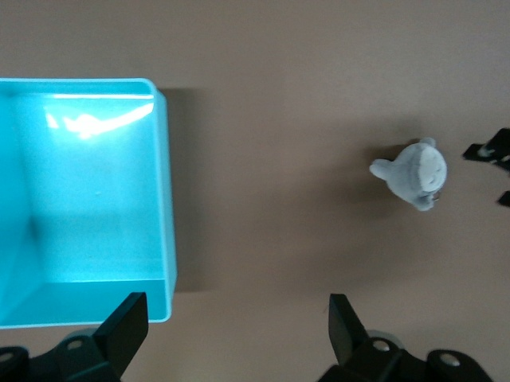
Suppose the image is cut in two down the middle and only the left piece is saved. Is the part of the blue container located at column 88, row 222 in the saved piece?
yes
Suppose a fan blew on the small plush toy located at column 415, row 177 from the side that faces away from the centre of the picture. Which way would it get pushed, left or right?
left
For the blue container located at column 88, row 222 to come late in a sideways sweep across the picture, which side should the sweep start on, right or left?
right
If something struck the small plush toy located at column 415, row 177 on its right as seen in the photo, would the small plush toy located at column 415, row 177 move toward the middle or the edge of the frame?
the middle
